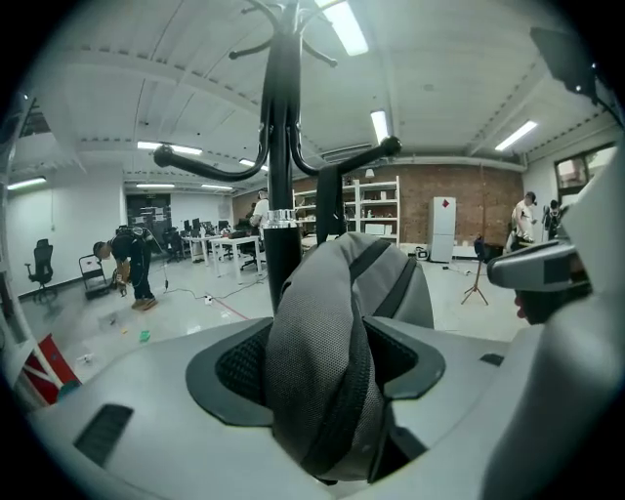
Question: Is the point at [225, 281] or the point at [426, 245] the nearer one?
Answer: point at [225, 281]

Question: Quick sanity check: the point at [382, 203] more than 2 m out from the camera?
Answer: Yes.

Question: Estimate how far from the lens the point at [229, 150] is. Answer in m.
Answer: 2.81

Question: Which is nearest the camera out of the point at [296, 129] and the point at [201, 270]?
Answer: point at [296, 129]

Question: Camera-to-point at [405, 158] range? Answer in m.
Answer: 2.91

